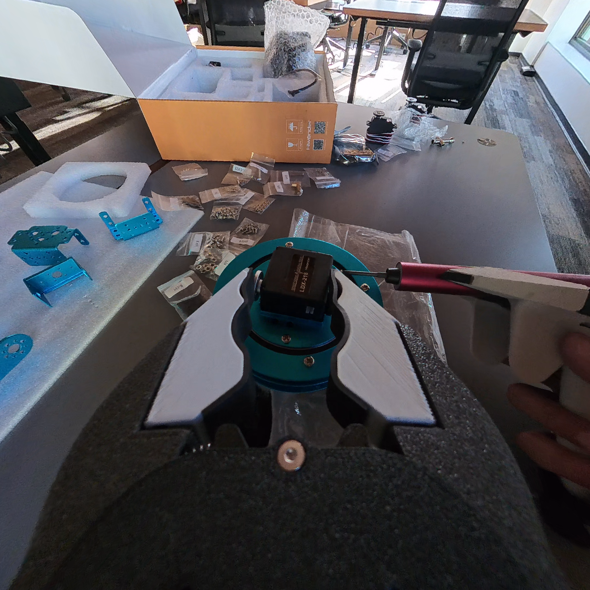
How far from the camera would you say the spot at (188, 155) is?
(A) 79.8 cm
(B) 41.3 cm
B
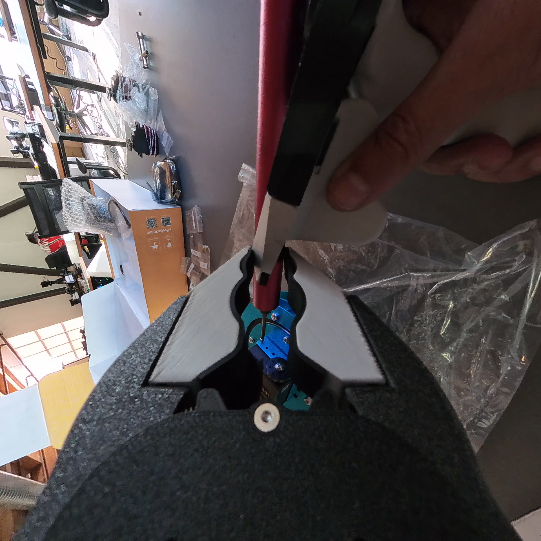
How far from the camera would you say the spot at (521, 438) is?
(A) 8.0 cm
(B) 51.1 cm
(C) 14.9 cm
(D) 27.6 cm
C
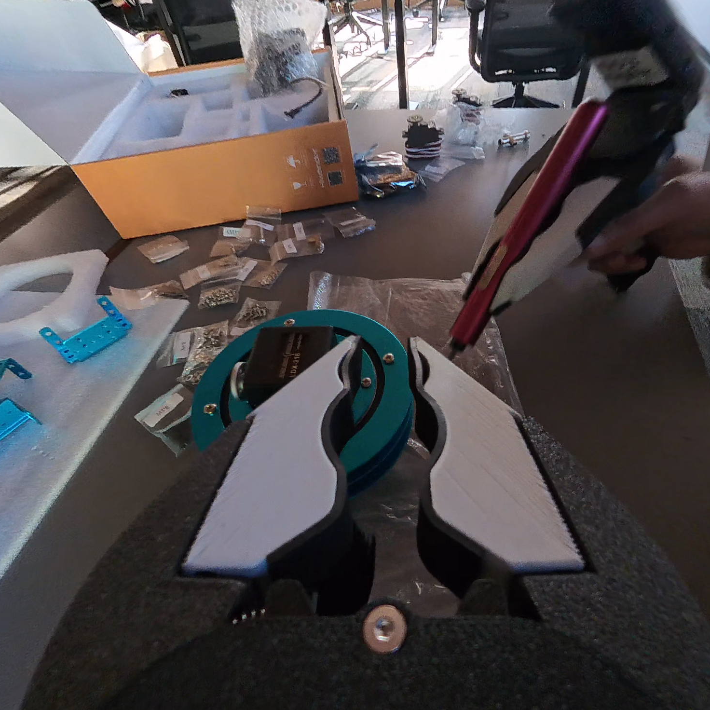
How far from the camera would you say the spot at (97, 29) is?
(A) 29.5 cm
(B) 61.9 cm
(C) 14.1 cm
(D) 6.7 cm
B
